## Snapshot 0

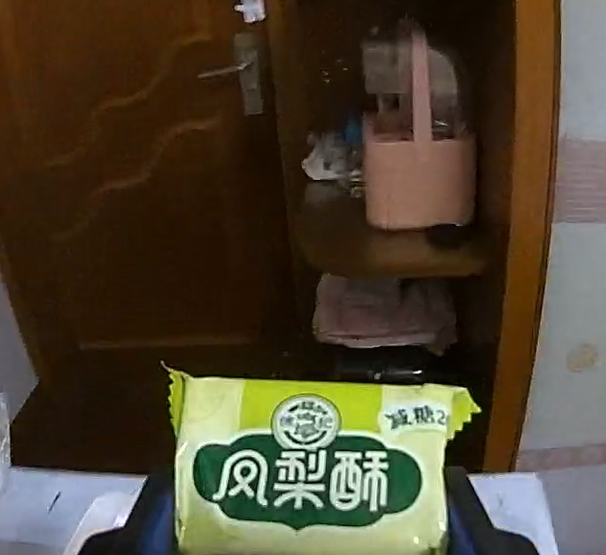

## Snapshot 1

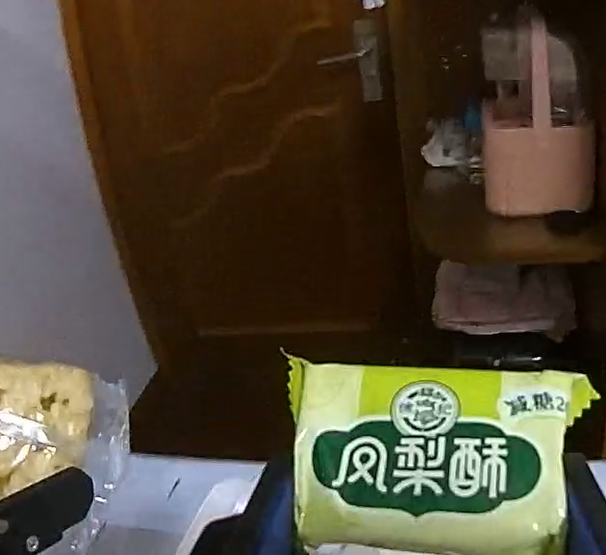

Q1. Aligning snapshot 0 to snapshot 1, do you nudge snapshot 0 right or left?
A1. right

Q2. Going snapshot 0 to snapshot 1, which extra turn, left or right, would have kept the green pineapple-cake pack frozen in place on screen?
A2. right

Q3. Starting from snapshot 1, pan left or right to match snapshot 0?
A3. right

